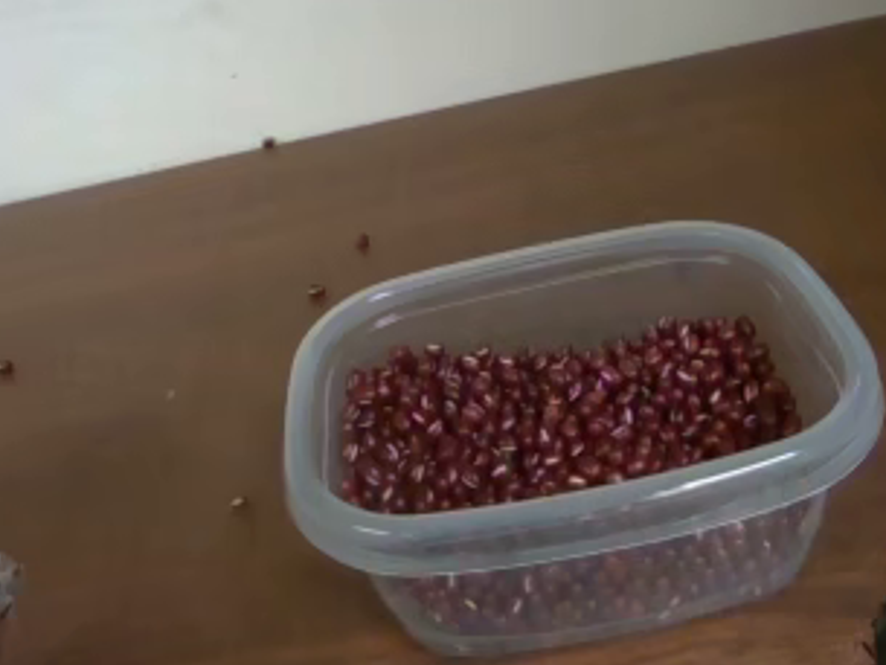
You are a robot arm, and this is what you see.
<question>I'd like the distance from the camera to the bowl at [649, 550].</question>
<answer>The bowl at [649, 550] sits about 243 millimeters away.</answer>
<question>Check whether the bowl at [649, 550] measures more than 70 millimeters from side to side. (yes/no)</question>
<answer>yes</answer>
